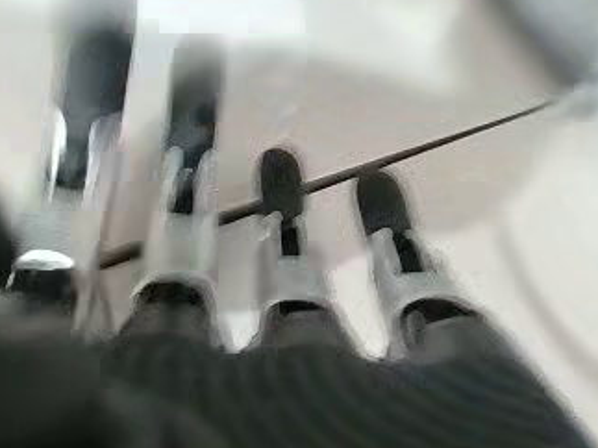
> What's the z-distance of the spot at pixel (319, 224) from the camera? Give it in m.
0.195 meters
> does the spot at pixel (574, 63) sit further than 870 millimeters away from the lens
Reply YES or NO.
NO
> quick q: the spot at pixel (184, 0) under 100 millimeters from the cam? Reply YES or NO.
NO
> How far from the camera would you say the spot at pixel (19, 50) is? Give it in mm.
133 millimeters
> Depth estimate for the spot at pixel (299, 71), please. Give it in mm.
236 millimeters
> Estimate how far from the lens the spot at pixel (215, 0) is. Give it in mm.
215 millimeters
